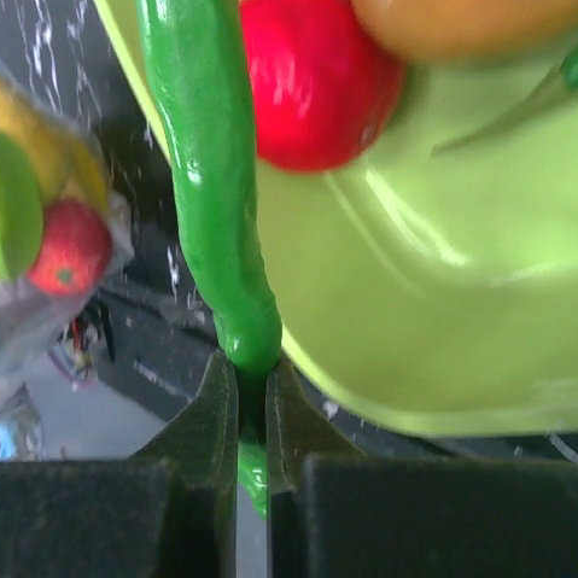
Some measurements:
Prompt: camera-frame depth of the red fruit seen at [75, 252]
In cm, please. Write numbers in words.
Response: thirty-six centimetres

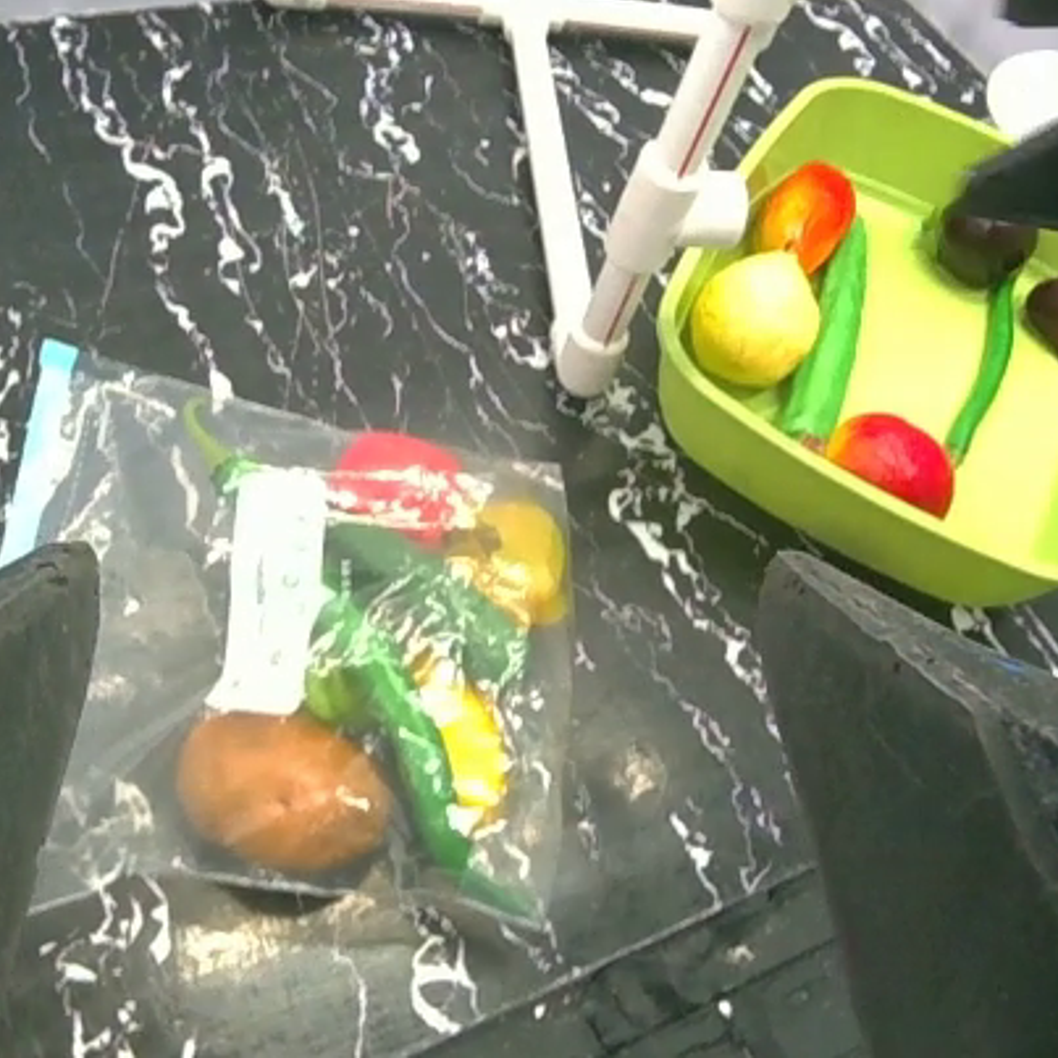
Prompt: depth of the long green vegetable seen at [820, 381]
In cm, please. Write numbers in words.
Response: sixty-seven centimetres

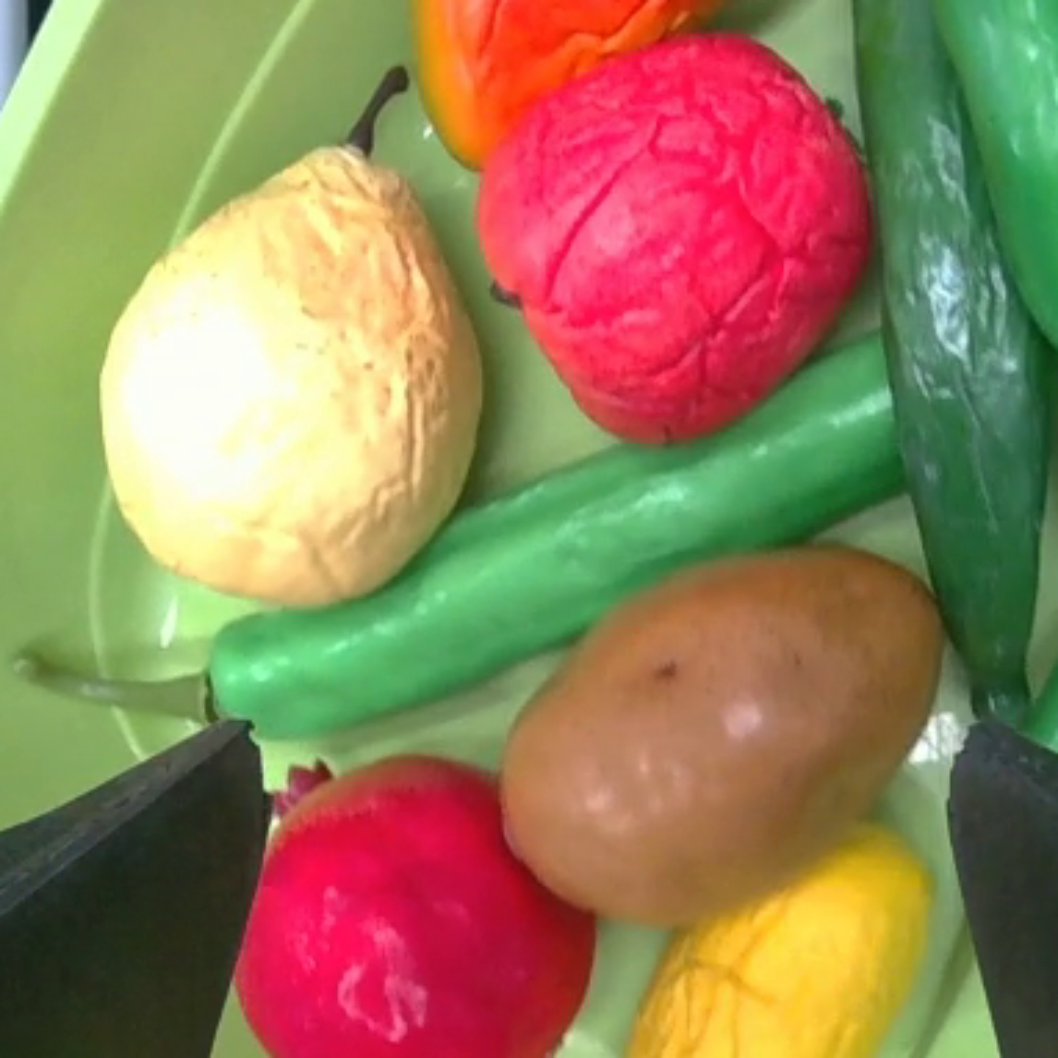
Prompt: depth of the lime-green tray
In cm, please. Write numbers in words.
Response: twenty-two centimetres

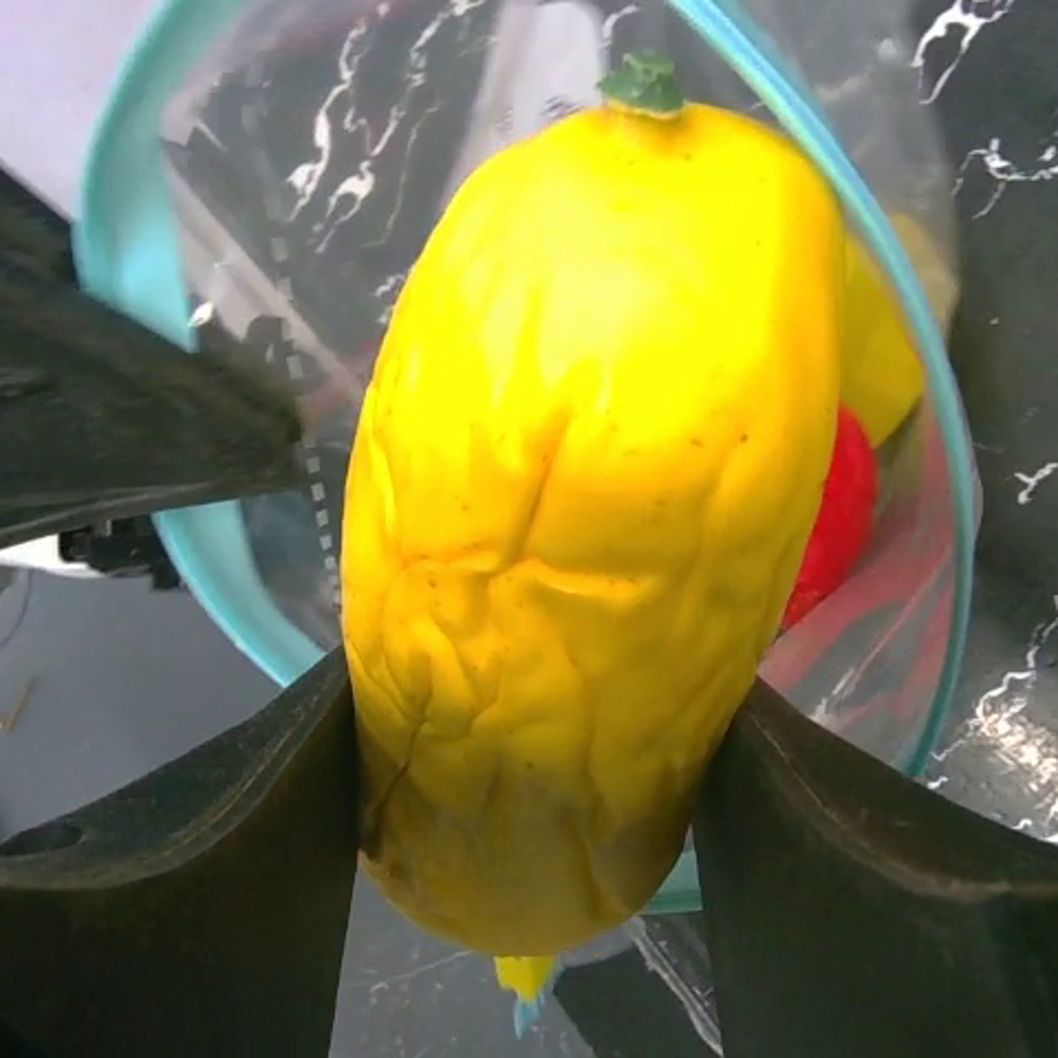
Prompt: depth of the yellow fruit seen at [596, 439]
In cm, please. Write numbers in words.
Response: eight centimetres

